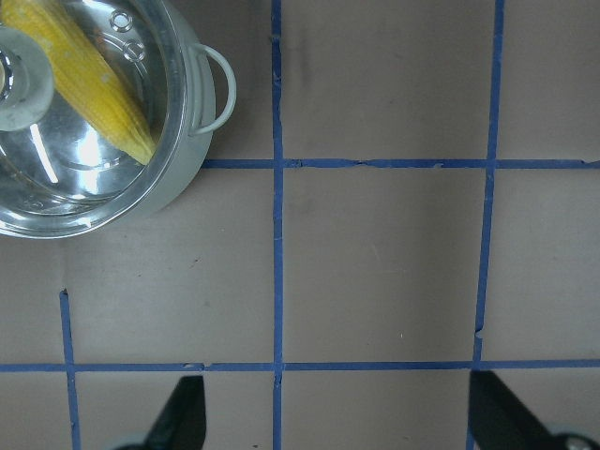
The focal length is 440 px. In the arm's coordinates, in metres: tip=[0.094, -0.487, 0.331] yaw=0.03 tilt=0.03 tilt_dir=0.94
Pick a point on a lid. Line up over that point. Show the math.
Lid: pixel (56, 160)
Going straight down, the gripper lands at: (308, 249)
Gap right in the image ≈ -0.249 m
Gap up in the image ≈ 0.103 m
Image right, in the arm's axes = (cos(yaw), sin(yaw)) = (cos(0.03), sin(0.03)) = (1.000, 0.030)
Image up, in the arm's axes = (-sin(yaw), cos(yaw)) = (-0.030, 1.000)
Move = gap right × image right + gap up × image up = -0.249 × (1.000, 0.030) + 0.103 × (-0.030, 1.000) = (-0.252, 0.096) m
Target = tip + move = (0.094, -0.487) + (-0.252, 0.096) = (-0.158, -0.391) m
Length of the move = √((-0.252)² + 0.096²) = 0.270 m
Lined up already (within 0.02 m)? 0.270 ≥ 0.02, so no
